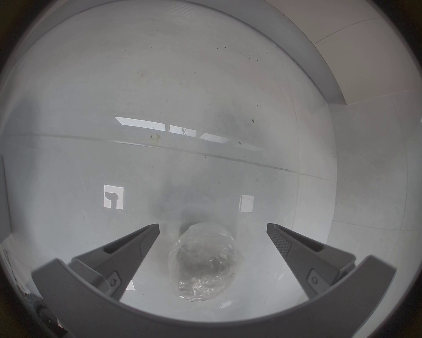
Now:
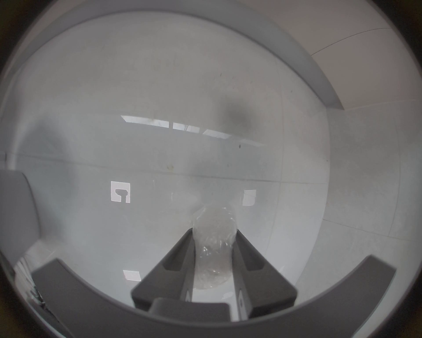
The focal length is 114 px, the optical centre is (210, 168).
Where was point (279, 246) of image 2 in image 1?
hidden
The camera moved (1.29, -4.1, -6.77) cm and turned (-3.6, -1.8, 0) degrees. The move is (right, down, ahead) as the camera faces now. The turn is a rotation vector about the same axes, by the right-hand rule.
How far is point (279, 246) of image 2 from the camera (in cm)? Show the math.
Same point in image 1: hidden, so can't triangulate
Depth ≈ 25.0 cm
